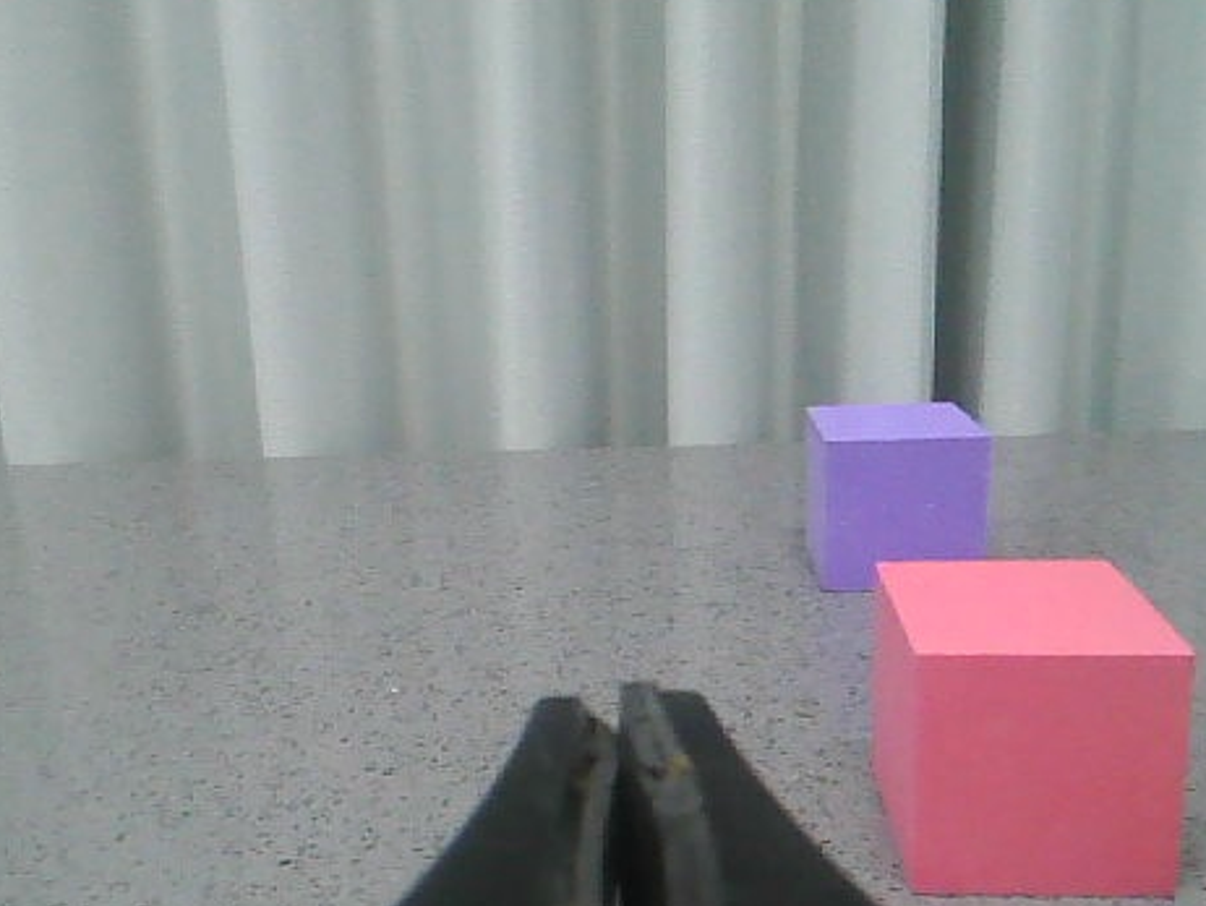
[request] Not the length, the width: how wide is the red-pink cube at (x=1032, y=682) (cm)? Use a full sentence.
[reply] A gripper closing on the red-pink cube at (x=1032, y=682) needs an opening of about 7.5 centimetres.
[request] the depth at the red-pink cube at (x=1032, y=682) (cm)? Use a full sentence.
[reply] The red-pink cube at (x=1032, y=682) has a depth from the camera of 28.2 centimetres.
